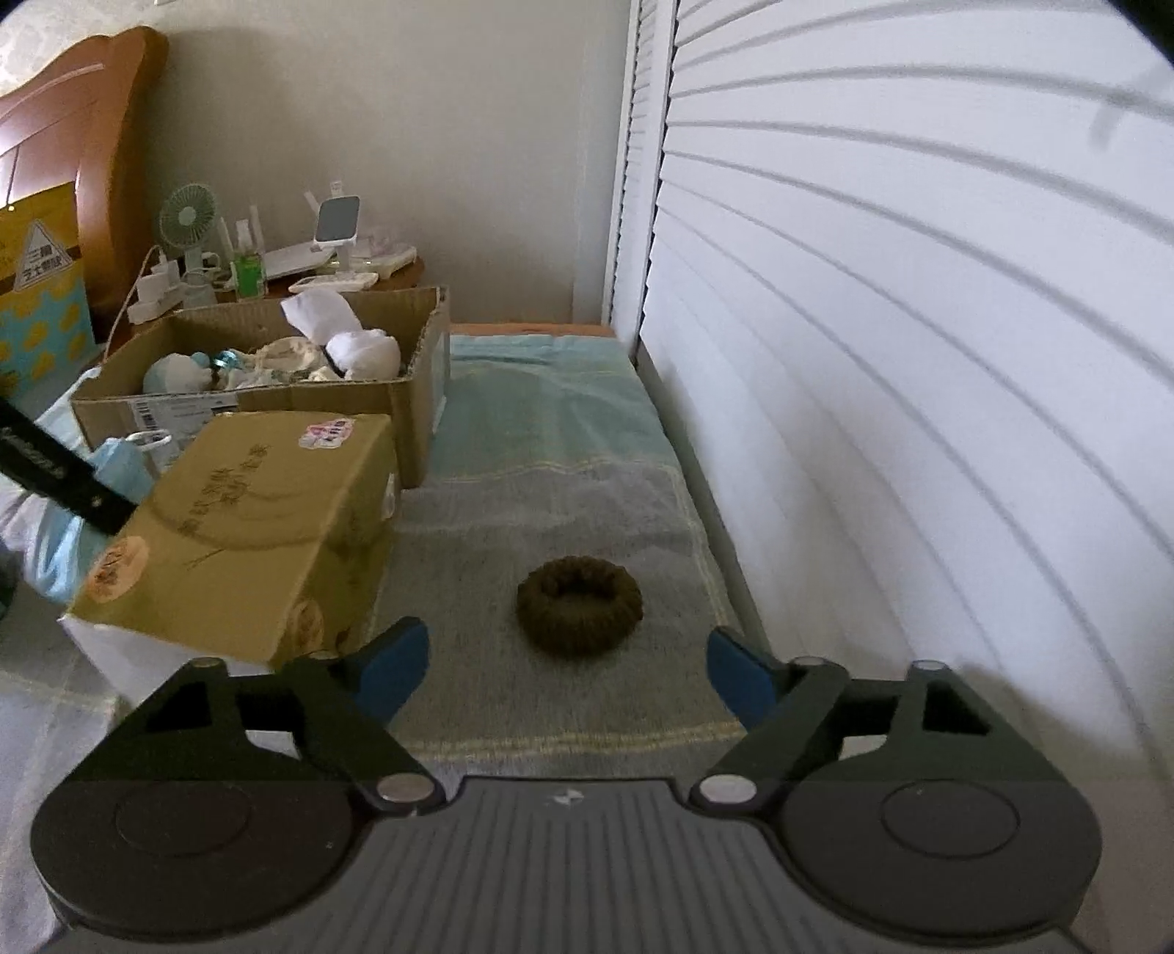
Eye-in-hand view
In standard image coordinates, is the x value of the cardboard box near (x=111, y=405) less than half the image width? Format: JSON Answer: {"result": "yes"}
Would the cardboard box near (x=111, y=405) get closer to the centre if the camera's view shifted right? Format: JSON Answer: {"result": "no"}
